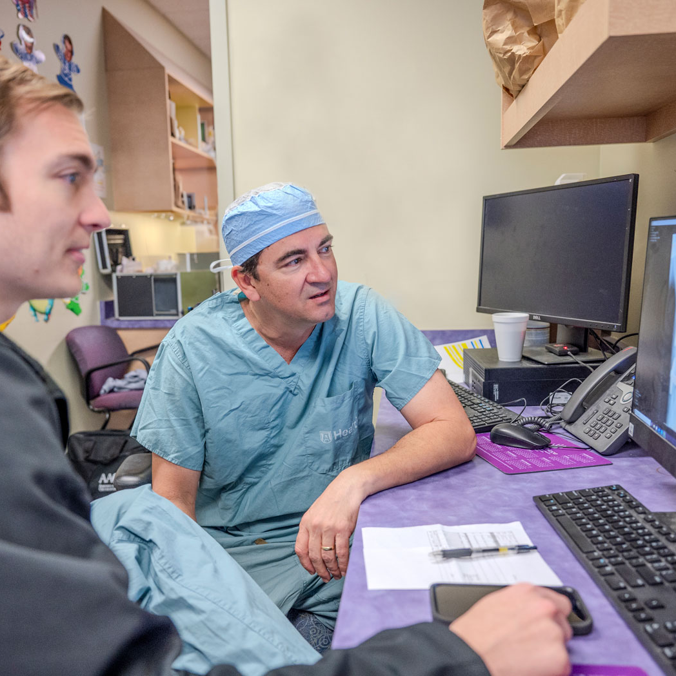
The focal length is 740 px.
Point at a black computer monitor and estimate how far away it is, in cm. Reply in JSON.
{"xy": [561, 255], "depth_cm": 168.0}
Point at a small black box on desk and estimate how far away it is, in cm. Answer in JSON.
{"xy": [516, 376], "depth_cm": 163.2}
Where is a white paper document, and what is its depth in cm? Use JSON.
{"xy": [430, 568], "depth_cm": 91.2}
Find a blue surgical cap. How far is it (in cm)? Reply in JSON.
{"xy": [268, 218], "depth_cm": 144.2}
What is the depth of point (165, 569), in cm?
84.6
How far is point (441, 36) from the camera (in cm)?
215.3
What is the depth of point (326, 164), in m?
2.266
